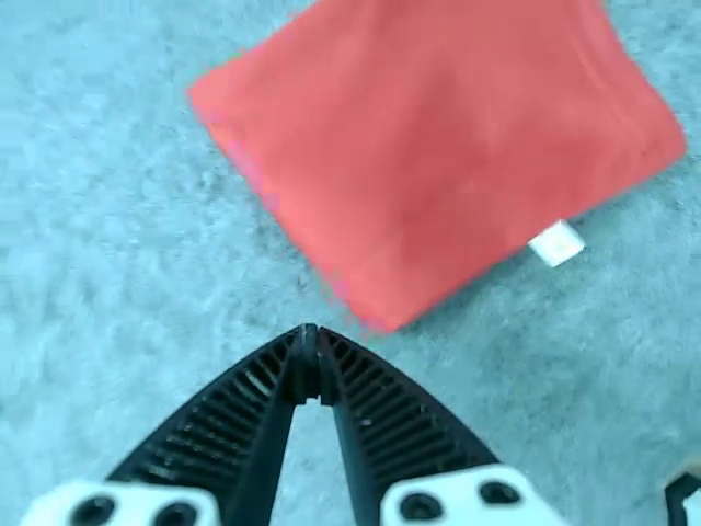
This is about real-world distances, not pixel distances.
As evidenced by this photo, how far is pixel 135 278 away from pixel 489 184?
0.170 metres

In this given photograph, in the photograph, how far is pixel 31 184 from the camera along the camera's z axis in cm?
25.2

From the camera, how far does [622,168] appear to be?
0.726 ft

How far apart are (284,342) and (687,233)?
20.4 centimetres

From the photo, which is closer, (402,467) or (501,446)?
(402,467)

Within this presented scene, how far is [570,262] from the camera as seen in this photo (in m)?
0.229

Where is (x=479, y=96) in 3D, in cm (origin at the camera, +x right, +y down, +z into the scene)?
(6.3, -7.2, 22.4)

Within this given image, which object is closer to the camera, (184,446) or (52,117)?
(184,446)

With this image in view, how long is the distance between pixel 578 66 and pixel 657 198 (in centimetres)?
7.1

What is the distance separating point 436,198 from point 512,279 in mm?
53

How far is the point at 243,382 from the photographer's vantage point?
0.108 m

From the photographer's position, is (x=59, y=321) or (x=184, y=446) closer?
(x=184, y=446)

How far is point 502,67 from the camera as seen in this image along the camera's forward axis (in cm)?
22.5

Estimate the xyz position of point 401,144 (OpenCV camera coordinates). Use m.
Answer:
(0.028, -0.051, 0.222)

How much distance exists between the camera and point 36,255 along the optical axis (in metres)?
0.245

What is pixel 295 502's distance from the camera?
0.223 m

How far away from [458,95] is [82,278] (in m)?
0.196

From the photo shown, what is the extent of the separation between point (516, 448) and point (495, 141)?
136 millimetres

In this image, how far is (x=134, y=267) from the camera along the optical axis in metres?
0.240

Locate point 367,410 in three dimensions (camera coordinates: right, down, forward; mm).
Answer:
(6, 30, 97)

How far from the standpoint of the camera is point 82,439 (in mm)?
232
